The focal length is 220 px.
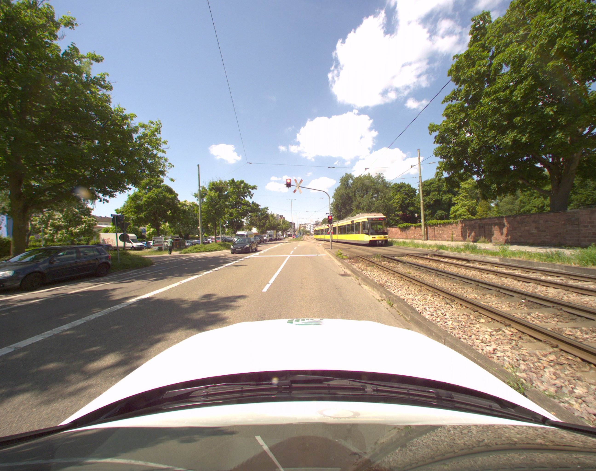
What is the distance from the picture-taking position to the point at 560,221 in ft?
41.5

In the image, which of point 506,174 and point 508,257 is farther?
point 506,174

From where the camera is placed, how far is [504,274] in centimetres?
708

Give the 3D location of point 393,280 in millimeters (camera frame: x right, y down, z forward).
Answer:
(2926, 1445, 7118)

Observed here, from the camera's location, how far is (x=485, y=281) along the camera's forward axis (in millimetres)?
6323

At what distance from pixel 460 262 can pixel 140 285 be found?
13604 mm

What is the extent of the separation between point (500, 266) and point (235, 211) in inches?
1342

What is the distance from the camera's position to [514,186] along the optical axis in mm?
15970

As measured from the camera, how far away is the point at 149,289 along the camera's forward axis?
6535mm

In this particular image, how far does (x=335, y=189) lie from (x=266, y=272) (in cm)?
6010

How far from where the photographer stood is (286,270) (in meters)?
9.79

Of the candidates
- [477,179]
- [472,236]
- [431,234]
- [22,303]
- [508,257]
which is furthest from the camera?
[431,234]

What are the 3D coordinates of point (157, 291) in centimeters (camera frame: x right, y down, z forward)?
(-404, 158, 624)

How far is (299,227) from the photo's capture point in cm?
5837

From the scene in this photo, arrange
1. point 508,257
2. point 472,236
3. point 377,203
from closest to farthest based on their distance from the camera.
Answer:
point 508,257
point 472,236
point 377,203

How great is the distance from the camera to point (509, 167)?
621 inches

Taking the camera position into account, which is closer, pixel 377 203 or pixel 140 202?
pixel 140 202

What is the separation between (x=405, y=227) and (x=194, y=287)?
31188 mm

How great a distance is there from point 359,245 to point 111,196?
67.9 ft

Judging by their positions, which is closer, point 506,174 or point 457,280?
point 457,280

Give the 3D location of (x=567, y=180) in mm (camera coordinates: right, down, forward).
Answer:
(15286, -3040, 12829)

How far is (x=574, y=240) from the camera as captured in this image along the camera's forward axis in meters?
11.9

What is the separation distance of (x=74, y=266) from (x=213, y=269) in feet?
18.1
